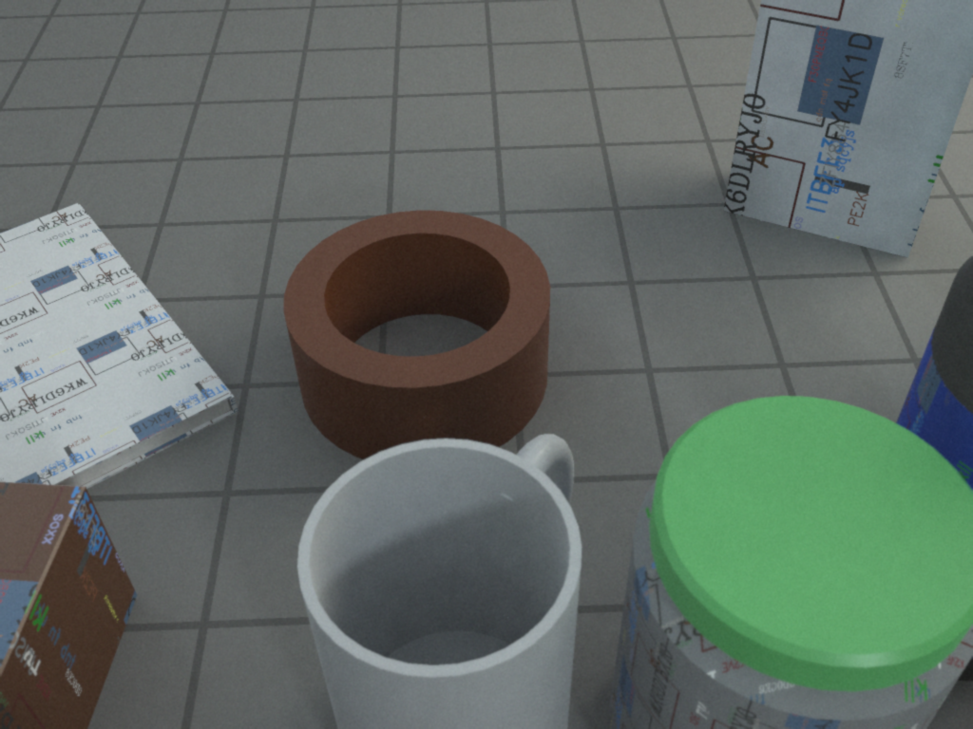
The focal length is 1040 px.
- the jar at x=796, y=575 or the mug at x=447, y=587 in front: the jar
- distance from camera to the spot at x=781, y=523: 25.1 centimeters
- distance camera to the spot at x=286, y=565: 38.8 centimeters
